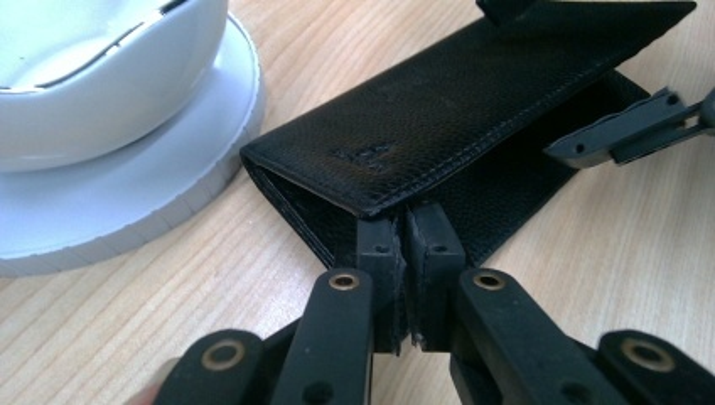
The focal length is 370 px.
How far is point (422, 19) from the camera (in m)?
0.229
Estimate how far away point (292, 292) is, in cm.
13.8
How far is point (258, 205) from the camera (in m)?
0.155
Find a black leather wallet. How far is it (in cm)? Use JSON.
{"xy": [435, 134], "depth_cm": 10.4}
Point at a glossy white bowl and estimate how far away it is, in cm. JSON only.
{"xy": [105, 61], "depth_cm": 9.5}
